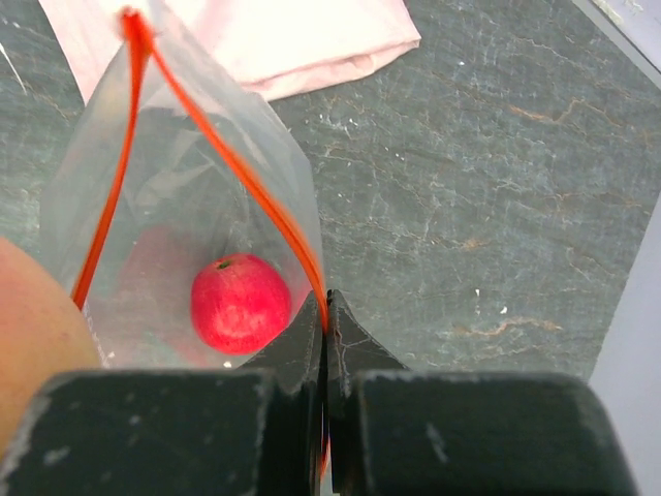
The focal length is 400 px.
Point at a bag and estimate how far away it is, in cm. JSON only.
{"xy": [210, 183], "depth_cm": 35.1}
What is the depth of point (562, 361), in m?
0.521
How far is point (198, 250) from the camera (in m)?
0.354
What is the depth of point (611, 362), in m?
0.552
